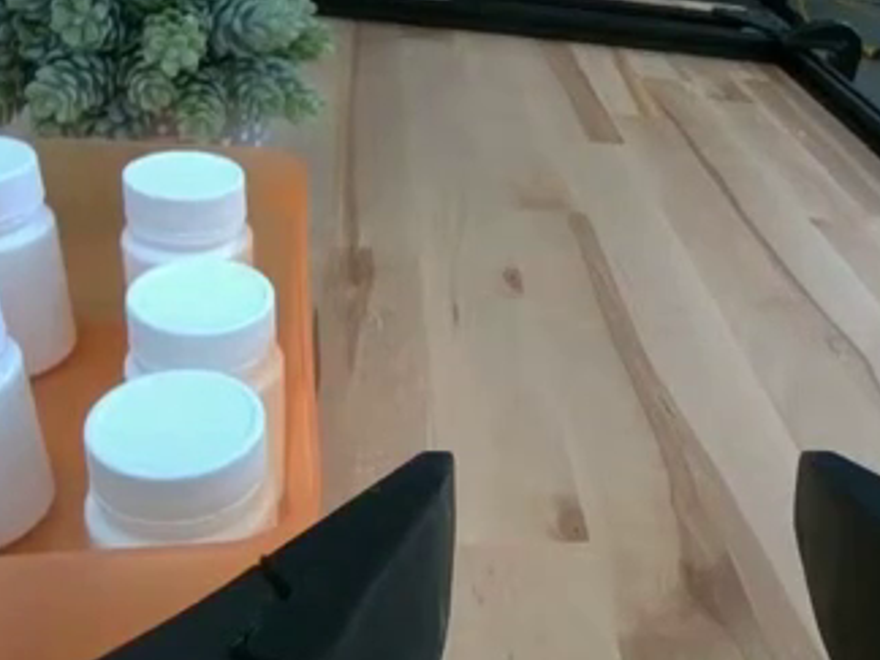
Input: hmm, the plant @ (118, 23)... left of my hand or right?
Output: left
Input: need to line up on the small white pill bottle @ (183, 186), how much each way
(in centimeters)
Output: 11.2 centimeters to the left, then 1.4 centimeters up
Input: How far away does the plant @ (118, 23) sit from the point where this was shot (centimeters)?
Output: 31.3 centimeters
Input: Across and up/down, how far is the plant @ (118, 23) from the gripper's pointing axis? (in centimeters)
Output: 16.9 centimeters to the left, then 5.5 centimeters up
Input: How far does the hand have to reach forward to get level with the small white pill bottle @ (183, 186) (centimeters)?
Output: 14.1 centimeters
